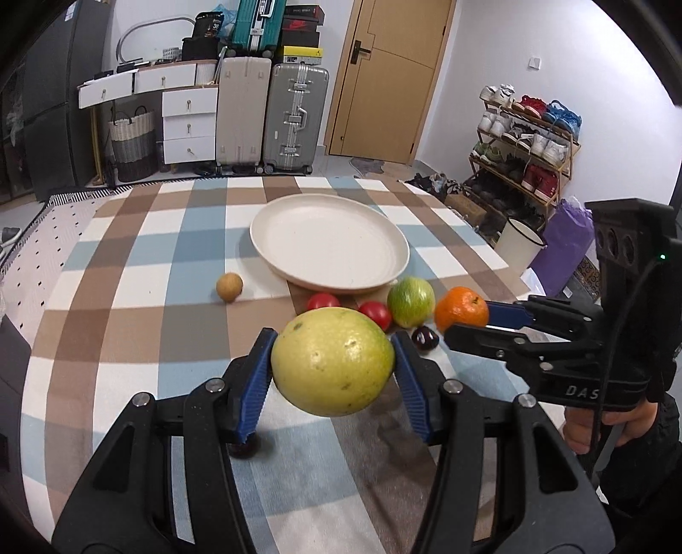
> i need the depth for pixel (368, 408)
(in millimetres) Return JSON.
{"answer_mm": 210}
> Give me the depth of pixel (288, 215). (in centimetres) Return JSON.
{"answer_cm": 41.1}
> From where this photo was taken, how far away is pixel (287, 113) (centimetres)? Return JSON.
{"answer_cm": 181.3}
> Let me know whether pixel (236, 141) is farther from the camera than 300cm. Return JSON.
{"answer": false}
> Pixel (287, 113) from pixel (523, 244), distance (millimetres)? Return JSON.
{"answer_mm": 1903}
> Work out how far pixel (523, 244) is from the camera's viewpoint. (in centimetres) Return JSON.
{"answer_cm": 113.3}
